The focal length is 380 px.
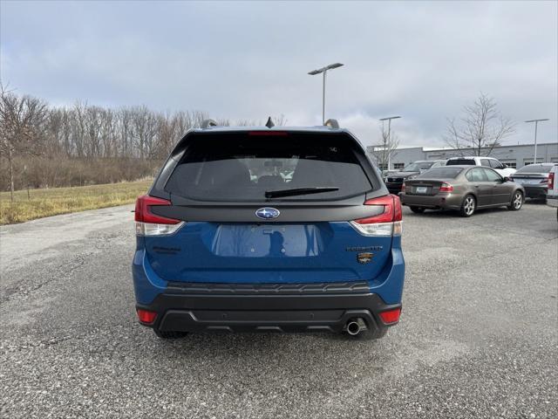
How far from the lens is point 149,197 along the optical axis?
2.58m

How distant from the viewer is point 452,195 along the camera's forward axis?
10828 millimetres

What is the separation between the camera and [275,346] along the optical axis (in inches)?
129

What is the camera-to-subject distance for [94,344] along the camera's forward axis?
332cm

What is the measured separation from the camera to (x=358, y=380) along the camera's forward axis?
2764 millimetres

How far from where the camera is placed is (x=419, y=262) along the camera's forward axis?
6215mm

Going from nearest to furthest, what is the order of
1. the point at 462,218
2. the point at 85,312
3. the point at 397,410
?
the point at 397,410, the point at 85,312, the point at 462,218

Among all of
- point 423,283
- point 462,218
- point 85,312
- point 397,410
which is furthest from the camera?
point 462,218

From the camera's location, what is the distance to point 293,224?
8.14 feet

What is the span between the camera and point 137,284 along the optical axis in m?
2.60

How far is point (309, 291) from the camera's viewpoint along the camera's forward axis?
2479 millimetres

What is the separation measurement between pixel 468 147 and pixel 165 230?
33.6m

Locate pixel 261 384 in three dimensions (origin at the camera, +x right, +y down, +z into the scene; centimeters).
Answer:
(-13, 124, 271)

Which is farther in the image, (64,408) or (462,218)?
(462,218)

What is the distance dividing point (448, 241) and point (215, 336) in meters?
5.98

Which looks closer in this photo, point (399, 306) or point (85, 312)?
point (399, 306)

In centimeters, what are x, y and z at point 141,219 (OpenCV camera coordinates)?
(-92, 7, 256)

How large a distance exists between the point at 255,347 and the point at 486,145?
32267mm

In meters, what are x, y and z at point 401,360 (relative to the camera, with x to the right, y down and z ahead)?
(0.97, 1.20, 3.04)

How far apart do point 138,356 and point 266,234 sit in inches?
63.0

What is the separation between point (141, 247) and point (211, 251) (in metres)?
0.50

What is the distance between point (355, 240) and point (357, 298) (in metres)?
0.38
